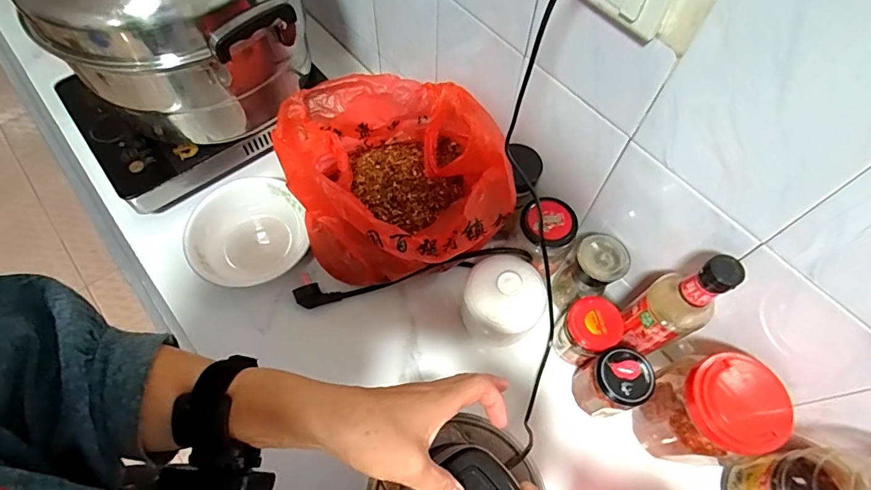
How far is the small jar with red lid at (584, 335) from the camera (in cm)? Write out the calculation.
Edges: (552, 348), (619, 310)
Real span ≈ 9.6 cm
Span in the image = √((619 - 552)² + (348 - 310)²) = 77 px
Focal length ≈ 470 px
Distance from the camera = focal length · real span / span in the image = 470 · 9.6 / 77 = 58.6 cm
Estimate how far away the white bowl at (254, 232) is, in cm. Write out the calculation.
Edges: (182, 236), (308, 237)
Real span ≈ 17.9 cm
Span in the image = √((308 - 182)² + (237 - 236)²) = 126 px
Distance from the camera = focal length · real span / span in the image = 470 · 17.9 / 126 = 66.8 cm
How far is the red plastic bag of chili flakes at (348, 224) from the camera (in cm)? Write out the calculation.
Edges: (299, 202), (499, 130)
Real span ≈ 27.5 cm
Span in the image = √((499 - 299)² + (202 - 130)²) = 213 px
Distance from the camera = focal length · real span / span in the image = 470 · 27.5 / 213 = 60.7 cm
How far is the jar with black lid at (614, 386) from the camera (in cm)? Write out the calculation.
Edges: (571, 382), (655, 382)
Real span ≈ 10.0 cm
Span in the image = 655 - 571 = 84 px
Distance from the camera = focal length · real span / span in the image = 470 · 10.0 / 84 = 56.0 cm
